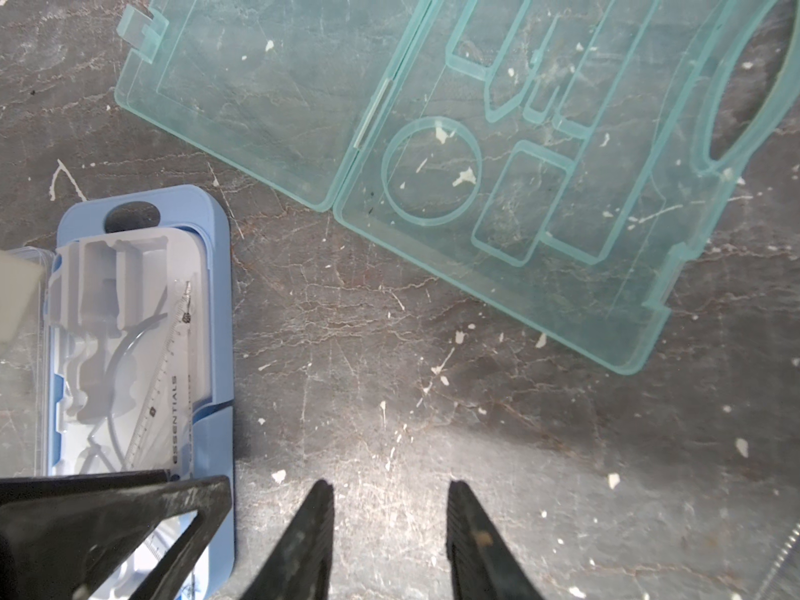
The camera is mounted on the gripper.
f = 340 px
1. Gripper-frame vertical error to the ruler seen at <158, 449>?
1.9 in down.
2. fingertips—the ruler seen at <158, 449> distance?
5.5 in.
